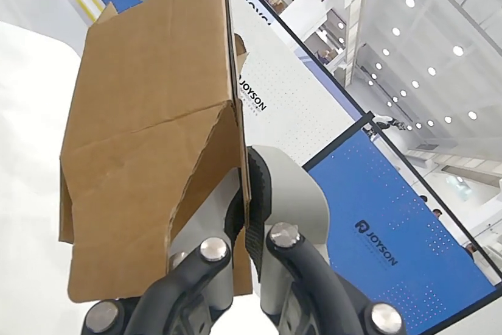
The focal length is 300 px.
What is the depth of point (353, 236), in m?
1.834
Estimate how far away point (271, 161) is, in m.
0.107
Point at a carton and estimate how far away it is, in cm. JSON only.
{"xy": [150, 105], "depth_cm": 10.8}
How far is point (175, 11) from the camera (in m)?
0.127
